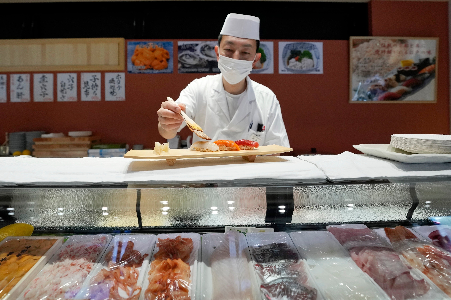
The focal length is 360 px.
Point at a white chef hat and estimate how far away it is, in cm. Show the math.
Pixel: (242, 26)
Endpoints: (224, 24), (259, 28)
Apparent size = √((259 - 224)² + (28 - 24)²) = 35 px
Real size ≈ 16.5 cm
Distance = focal length × real size / apparent size = 360 × 16.5 / 35 = 169.7 cm
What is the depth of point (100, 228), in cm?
112.8
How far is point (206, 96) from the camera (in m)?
1.879
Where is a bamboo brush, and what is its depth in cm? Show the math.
Pixel: (192, 124)
Endpoints: (167, 97), (208, 140)
Apparent size = √((208 - 167)² + (140 - 97)²) = 59 px
Real size ≈ 18.1 cm
Distance = focal length × real size / apparent size = 360 × 18.1 / 59 = 110.4 cm
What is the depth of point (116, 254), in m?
1.052
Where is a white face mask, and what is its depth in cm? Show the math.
Pixel: (234, 69)
Endpoints: (218, 66), (250, 71)
Apparent size = √((250 - 218)² + (71 - 66)²) = 32 px
Real size ≈ 15.1 cm
Distance = focal length × real size / apparent size = 360 × 15.1 / 32 = 169.9 cm
